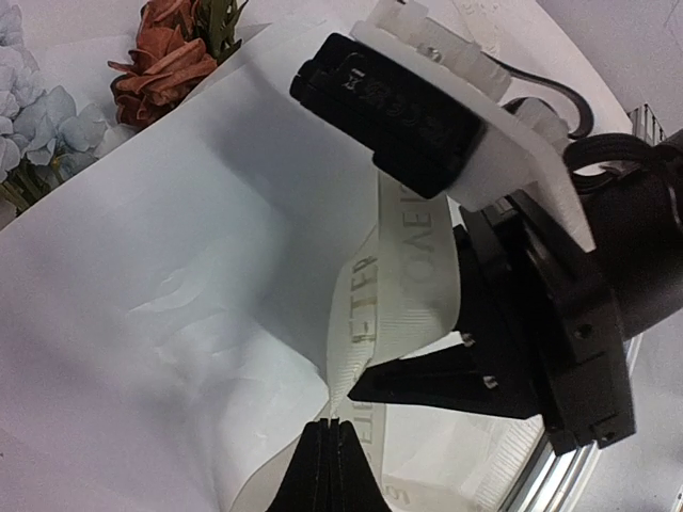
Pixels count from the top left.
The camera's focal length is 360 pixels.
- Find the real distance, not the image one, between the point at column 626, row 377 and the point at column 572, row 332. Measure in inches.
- 1.0 in.
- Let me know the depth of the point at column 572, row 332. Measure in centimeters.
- 6.6 cm.
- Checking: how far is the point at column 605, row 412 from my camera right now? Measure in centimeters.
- 7.1 cm.
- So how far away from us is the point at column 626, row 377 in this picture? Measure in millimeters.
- 65 mm.
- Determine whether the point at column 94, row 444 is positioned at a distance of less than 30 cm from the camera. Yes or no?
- Yes.
